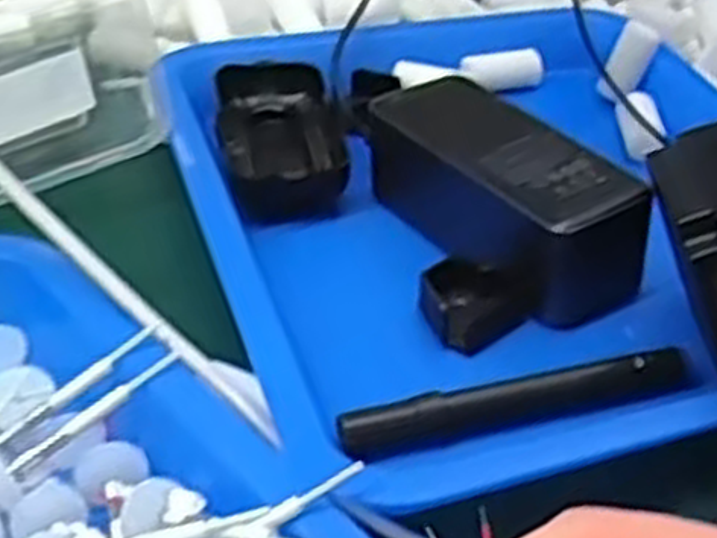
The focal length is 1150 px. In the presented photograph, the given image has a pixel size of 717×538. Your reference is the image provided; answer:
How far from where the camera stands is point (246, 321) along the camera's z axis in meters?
0.413

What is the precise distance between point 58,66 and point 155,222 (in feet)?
0.379

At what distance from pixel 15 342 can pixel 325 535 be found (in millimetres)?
166

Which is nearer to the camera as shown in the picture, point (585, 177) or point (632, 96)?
point (585, 177)

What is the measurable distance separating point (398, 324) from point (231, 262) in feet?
0.222

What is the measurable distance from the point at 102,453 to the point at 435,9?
379 millimetres

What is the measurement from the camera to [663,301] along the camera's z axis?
1.501 ft

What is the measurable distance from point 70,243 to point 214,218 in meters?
0.063

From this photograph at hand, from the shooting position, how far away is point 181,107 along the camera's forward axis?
0.533m

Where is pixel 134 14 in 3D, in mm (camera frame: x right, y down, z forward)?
(-113, -132, 631)

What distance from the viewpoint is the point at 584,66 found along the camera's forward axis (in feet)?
2.004

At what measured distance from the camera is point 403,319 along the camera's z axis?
45.7 cm

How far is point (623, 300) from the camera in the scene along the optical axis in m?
0.461

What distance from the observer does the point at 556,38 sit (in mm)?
623

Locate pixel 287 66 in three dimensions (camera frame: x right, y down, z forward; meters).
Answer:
(-0.032, -0.100, 0.584)

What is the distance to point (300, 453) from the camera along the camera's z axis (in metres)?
0.359

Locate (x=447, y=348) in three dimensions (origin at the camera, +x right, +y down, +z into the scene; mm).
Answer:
(35, 30, 440)

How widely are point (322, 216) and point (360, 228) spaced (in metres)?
0.032

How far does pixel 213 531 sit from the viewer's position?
33.0 cm
